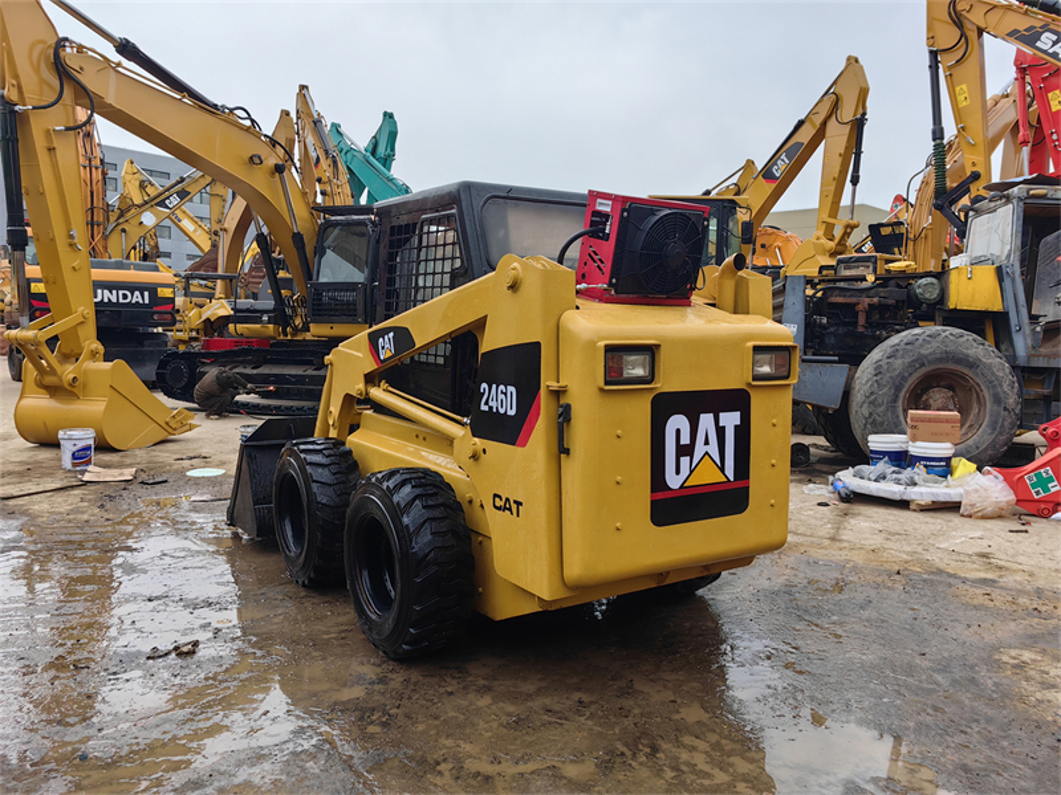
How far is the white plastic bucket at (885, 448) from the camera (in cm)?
607.8
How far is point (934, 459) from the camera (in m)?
5.832
